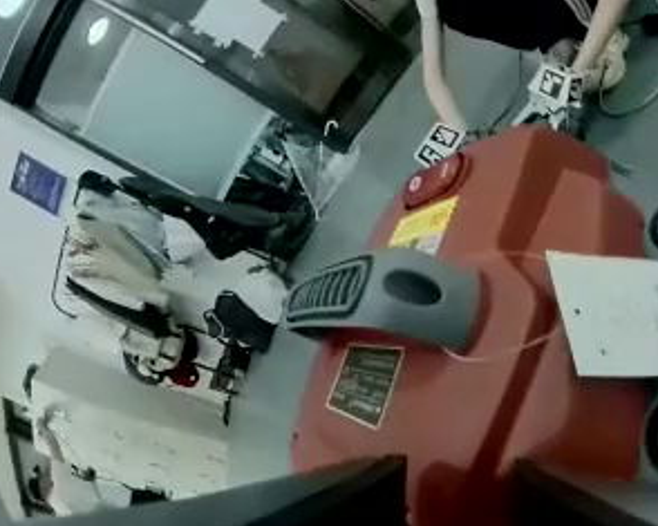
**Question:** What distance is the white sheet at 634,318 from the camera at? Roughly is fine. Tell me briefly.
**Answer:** Its depth is about 0.1 m.

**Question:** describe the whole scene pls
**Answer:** The camera is tilted and looks down at a bulky red machine with a grey handle, a red switch and a couple of labels on its body. Behind it, clothes and bags hang along a white wall near a glass partition. Someone's arms reach in at the top, next to black-and-white square markers.

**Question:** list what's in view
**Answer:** A red machine with a grey handle, hanging clothes, a clear umbrella, a glass partition, a blue wall sign, white paper, black-and-white markers and part of a person.

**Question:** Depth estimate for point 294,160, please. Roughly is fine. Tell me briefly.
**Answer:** Looks like 2.4 m.

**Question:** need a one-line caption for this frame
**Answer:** A tilted wrist-camera view of a red machine with a grey handle, with clothes hanging by a white wall behind it.

